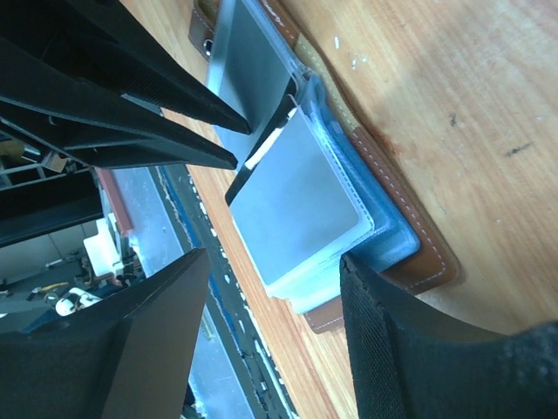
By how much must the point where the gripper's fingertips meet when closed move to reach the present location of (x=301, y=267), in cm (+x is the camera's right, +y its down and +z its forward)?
(1.3, 0.5, 0.7)

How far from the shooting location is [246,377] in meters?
0.357

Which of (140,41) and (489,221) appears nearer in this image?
(489,221)

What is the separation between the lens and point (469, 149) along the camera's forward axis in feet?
0.325

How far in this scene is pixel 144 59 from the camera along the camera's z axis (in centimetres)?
15.7

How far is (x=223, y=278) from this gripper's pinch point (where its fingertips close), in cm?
19.3

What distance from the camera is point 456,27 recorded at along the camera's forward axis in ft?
0.302

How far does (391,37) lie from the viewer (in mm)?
109

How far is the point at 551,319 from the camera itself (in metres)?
0.094

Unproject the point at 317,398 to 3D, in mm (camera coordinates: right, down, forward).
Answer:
(24, 119, 236)

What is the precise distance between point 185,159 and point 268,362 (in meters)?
0.190

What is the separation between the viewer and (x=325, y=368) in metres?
0.213

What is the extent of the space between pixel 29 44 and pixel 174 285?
0.396 ft

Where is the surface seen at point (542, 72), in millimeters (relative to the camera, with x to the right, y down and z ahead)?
(57, -30, 79)

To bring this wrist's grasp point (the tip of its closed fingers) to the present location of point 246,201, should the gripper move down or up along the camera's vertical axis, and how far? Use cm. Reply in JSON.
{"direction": "up", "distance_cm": 2.3}

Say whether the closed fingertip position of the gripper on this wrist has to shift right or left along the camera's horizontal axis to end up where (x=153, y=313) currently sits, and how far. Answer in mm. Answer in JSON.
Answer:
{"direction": "left", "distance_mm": 26}

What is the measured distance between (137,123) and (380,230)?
0.104 m

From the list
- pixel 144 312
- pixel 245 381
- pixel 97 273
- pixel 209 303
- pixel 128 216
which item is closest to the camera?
pixel 144 312

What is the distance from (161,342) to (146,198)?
0.448m

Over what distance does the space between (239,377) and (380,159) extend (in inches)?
12.77

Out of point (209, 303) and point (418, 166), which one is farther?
point (209, 303)

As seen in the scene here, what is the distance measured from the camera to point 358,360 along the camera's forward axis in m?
0.106

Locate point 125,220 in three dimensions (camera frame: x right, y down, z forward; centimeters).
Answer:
(-30.1, 2.1, 74.3)

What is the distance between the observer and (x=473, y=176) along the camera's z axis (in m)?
0.101

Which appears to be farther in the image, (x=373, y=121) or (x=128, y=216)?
(x=128, y=216)

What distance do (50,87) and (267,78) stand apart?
3.16 inches

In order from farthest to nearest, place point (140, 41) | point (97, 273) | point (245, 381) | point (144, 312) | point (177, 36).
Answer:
point (97, 273), point (245, 381), point (177, 36), point (140, 41), point (144, 312)
